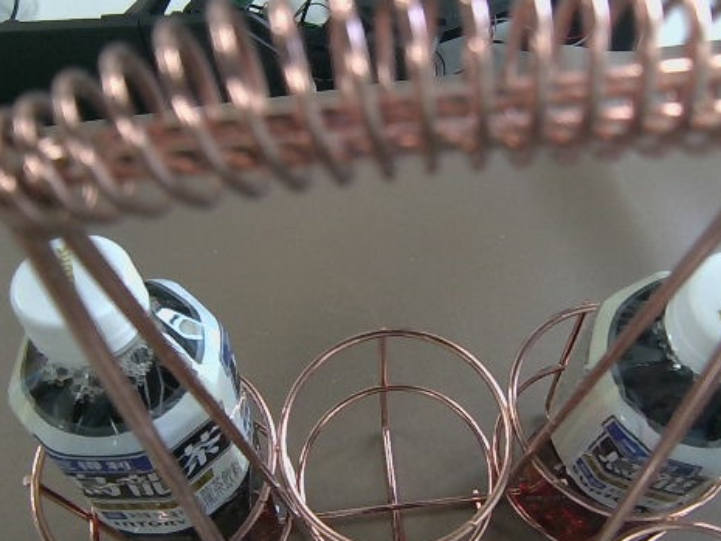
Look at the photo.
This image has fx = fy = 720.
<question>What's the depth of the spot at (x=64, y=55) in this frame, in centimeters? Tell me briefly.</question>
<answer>In camera coordinates, the spot at (x=64, y=55) has a depth of 51.9 centimeters.</answer>
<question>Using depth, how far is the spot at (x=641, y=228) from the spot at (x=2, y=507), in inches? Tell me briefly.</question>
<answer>The real-world distance between the spot at (x=641, y=228) and the spot at (x=2, y=507) is approximately 15.5 inches.</answer>
